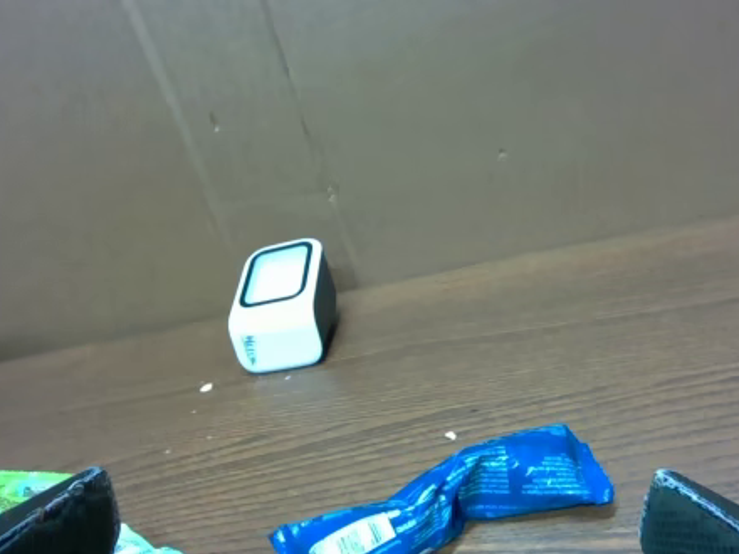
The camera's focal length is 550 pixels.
Q1. which way do i move the gripper sideways to get away from the blue packet?
A1. left

Q2. Would the fingertips end up short of the blue packet if the gripper moved forward exactly 200 millimeters? (yes/no)
A2. no

